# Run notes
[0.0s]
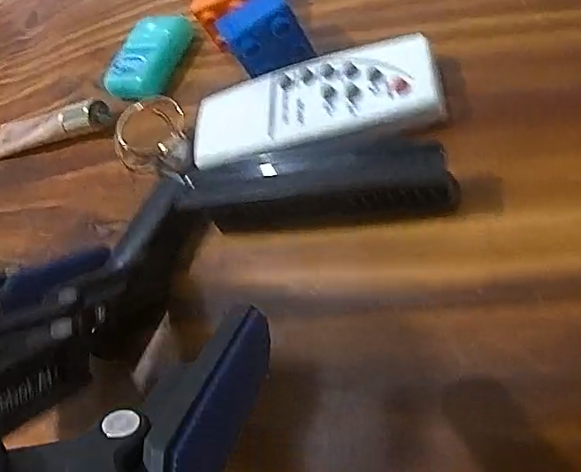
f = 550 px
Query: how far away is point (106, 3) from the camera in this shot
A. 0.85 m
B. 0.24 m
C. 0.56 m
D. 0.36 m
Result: D
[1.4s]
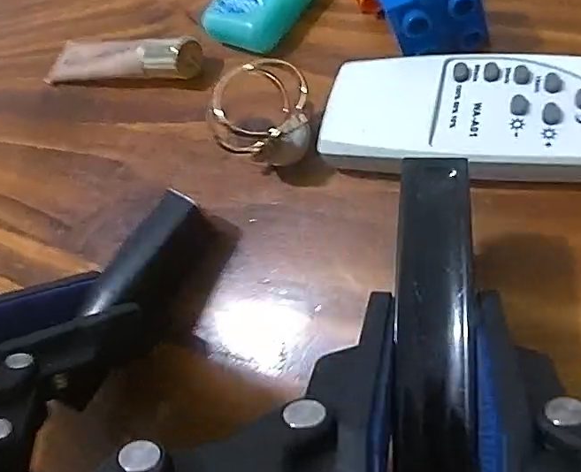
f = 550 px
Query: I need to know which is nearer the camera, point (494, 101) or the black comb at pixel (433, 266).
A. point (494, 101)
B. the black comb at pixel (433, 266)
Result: B
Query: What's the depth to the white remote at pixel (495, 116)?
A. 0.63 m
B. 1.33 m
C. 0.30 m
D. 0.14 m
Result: D
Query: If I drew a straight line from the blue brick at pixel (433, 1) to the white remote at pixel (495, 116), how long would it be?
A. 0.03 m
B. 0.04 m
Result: B
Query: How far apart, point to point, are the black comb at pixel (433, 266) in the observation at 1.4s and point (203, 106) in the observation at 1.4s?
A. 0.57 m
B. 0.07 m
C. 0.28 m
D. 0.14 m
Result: D
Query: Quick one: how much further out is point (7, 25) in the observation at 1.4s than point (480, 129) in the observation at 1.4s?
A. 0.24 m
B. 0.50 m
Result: A
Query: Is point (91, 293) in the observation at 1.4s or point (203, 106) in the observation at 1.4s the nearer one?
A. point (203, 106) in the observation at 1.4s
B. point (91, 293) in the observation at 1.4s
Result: B
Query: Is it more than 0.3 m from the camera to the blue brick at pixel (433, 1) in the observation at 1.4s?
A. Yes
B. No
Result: B
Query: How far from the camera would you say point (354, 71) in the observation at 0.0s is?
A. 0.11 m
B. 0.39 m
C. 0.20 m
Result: C
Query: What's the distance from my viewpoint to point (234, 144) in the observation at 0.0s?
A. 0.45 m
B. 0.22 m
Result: B
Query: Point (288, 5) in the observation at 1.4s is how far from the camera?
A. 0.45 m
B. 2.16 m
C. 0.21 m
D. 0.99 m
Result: C
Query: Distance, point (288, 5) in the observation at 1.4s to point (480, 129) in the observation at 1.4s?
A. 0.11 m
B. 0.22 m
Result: A
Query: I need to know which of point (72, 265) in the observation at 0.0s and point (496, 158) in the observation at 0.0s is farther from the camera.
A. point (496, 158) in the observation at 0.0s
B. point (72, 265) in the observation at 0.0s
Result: B
